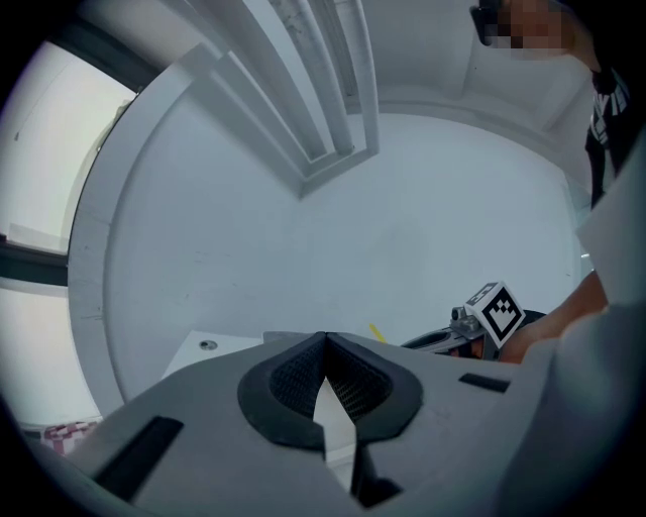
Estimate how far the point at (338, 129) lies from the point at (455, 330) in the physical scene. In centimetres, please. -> About 113.5 cm.
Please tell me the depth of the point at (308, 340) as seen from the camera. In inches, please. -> About 3.5 in.
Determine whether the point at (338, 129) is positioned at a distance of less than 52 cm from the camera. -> No.
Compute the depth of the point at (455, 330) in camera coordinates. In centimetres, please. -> About 18.4 cm.
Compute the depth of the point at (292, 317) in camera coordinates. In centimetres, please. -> About 94.4 cm.
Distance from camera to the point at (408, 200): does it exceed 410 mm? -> Yes.
